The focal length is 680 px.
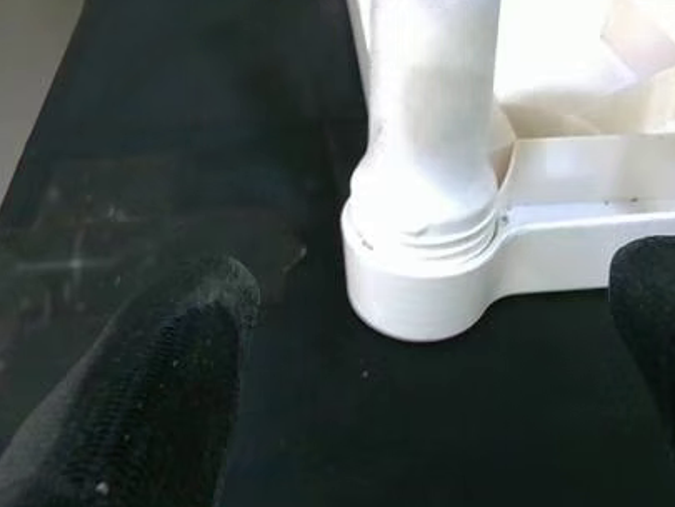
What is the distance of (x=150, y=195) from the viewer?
1.052 ft

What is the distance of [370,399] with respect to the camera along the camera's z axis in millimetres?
234

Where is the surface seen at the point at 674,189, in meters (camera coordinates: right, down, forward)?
(0.136, -0.025, 0.264)

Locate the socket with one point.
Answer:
[420,279]

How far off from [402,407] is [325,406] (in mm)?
26

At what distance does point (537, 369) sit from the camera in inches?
9.41

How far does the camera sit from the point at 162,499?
0.070 meters

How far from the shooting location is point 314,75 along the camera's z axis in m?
0.402

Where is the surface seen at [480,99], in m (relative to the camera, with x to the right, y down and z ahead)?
(0.042, -0.045, 0.196)

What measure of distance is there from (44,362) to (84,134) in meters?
0.150

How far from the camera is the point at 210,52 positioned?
16.73 inches

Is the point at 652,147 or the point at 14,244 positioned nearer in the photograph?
the point at 652,147

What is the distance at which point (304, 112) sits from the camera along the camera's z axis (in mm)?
371

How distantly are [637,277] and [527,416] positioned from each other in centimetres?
14.4

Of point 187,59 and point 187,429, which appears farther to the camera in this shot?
point 187,59

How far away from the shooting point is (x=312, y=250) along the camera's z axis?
28.9 centimetres

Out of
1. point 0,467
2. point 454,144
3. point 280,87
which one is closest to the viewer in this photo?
point 0,467

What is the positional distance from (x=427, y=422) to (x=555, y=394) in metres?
0.046
